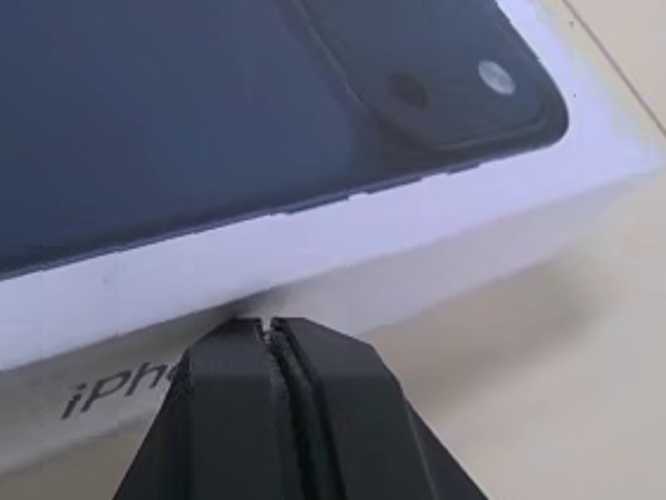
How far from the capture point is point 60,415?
9.5 cm

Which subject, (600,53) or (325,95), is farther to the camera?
(600,53)

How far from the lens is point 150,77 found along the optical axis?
0.10 metres

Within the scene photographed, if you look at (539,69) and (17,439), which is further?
(539,69)

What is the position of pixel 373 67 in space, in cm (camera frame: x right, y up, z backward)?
(0.5, 2.4, -12.6)

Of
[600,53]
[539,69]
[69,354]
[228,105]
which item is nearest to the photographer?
[69,354]

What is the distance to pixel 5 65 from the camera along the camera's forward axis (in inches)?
3.71

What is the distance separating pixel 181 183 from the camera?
0.320ft

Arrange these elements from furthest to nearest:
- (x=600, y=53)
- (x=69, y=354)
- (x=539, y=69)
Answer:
(x=600, y=53) > (x=539, y=69) > (x=69, y=354)

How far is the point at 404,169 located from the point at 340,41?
0.067ft

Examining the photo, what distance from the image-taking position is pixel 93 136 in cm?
9.5

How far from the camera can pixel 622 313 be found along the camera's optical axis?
0.606ft

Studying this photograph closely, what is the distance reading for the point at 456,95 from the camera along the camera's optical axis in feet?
0.44

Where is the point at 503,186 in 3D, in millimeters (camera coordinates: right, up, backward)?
(22, 8, -128)

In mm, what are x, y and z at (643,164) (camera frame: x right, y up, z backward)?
(46, 13, -149)

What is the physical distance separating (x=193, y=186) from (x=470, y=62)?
5.7 centimetres

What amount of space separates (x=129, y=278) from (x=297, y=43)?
0.05 metres

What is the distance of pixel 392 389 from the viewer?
3.15 inches

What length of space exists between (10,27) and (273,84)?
32mm

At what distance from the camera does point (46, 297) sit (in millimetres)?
83

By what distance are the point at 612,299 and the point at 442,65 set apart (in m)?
0.07

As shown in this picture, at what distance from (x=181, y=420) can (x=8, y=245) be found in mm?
24

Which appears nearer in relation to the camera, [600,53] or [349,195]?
[349,195]
